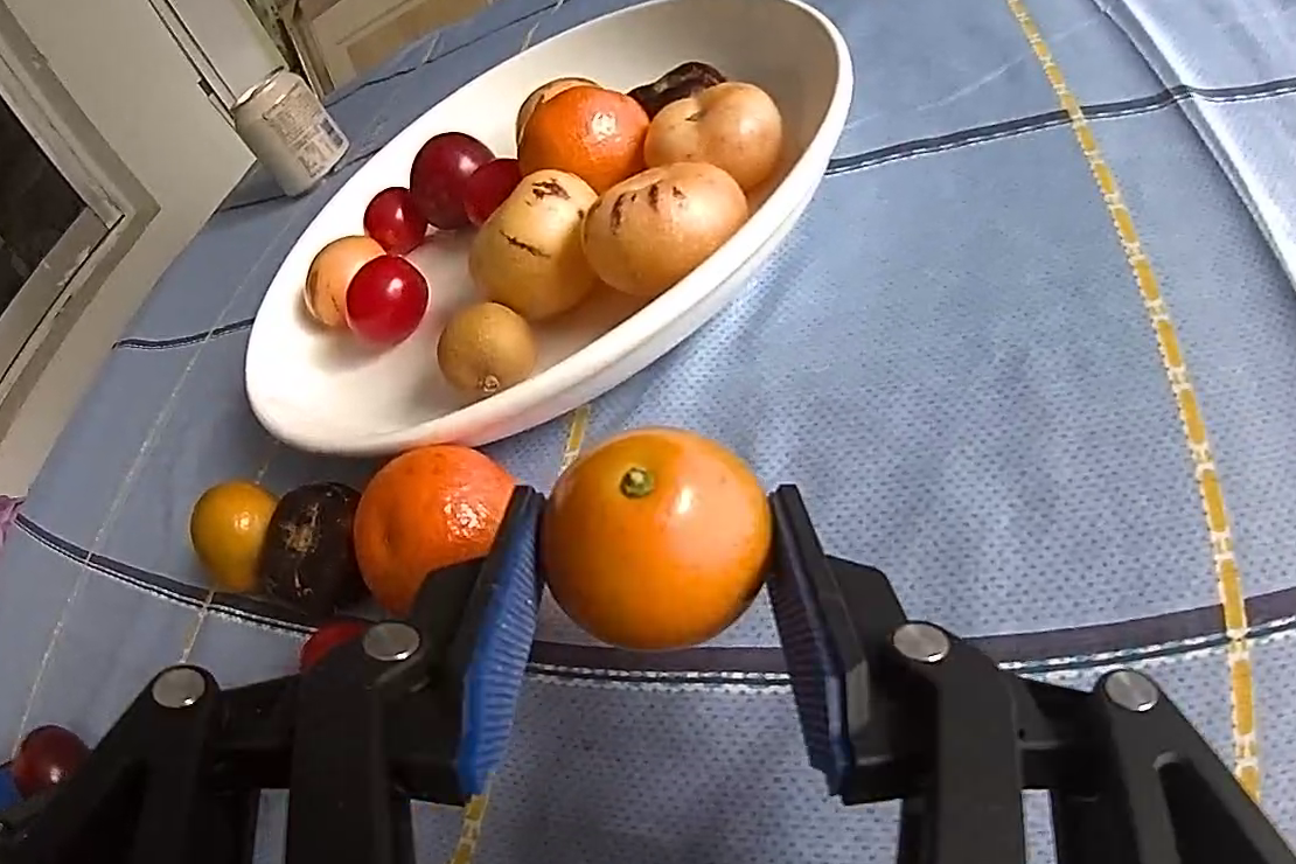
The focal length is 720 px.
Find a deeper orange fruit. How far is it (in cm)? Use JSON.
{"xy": [589, 132], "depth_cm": 22.4}
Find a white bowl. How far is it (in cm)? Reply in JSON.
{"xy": [342, 396], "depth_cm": 24.5}
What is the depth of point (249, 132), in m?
0.458
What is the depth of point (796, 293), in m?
0.202
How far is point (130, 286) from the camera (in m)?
1.144
